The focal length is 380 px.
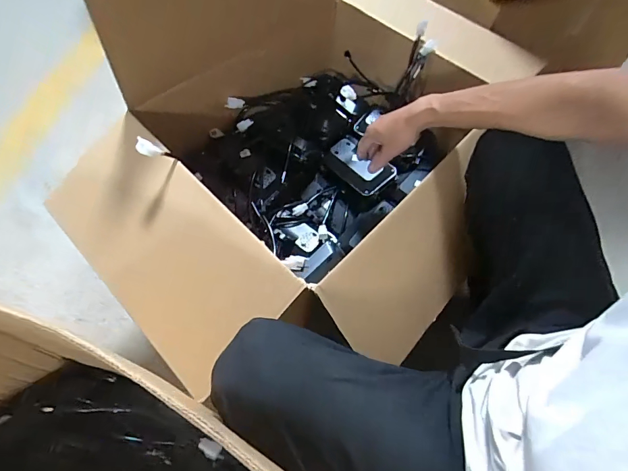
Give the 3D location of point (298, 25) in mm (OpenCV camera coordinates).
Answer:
(-32, -440, 805)

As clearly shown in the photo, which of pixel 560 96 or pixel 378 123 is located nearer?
pixel 560 96

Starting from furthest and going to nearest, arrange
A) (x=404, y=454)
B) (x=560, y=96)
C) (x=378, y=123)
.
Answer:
(x=378, y=123), (x=560, y=96), (x=404, y=454)

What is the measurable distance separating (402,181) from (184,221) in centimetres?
47.4

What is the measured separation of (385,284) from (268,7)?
574mm

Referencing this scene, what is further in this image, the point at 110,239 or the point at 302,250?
the point at 302,250

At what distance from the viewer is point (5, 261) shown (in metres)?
0.94

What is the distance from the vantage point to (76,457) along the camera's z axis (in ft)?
1.83

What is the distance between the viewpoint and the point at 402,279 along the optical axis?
0.59 meters

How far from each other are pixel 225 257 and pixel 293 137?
0.37 meters

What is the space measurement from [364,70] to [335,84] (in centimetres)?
7.4

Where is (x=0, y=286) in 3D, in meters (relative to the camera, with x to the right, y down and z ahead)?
(-0.752, 0.122, 0.922)

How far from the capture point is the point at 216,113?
77.3 centimetres

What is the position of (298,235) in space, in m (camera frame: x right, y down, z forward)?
(-0.031, 0.001, 0.796)

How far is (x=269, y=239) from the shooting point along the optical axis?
29.92 inches

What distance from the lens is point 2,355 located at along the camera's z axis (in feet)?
1.73

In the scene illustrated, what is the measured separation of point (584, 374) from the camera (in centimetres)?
31.5

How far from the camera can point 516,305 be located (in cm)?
56.5

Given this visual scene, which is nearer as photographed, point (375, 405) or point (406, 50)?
point (375, 405)

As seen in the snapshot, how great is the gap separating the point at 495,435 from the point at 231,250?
1.304ft

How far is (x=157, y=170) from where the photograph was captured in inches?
22.46

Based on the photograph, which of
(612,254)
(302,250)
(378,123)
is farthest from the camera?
(302,250)

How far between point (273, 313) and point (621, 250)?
0.48 m
